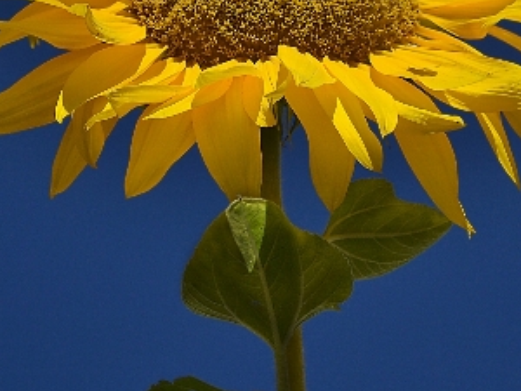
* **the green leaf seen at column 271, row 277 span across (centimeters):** 5.6
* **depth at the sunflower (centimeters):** 62.8
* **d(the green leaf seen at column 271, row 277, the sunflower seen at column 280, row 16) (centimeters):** 8.9
